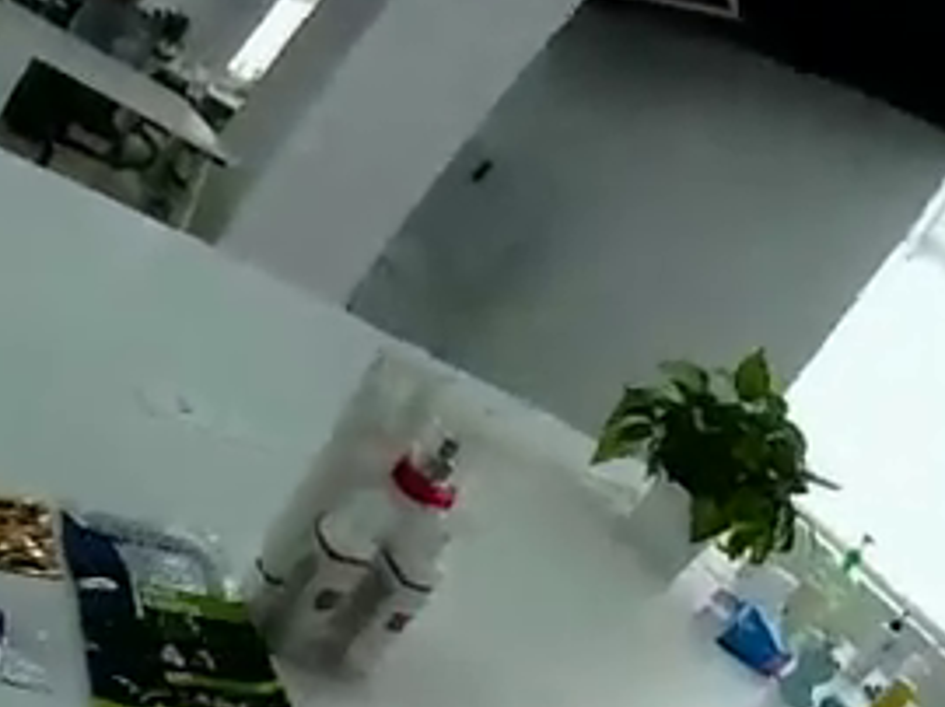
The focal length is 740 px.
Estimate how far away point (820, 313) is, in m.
2.612
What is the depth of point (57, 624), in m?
0.297
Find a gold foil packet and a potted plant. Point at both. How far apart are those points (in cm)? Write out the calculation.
Gold foil packet: pixel (5, 533), depth: about 31.3 cm
Potted plant: pixel (719, 442), depth: about 116.6 cm
Offset in the image plane: about 56.5 cm
Depth offset = 116.6 - 31.3 = 85.3 cm
Straight-line distance = sqrt(offset in the image plane^2 + depth offset^2) = sqrt(56.5^2 + 85.3^2) = 102.3 cm
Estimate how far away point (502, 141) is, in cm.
361.7
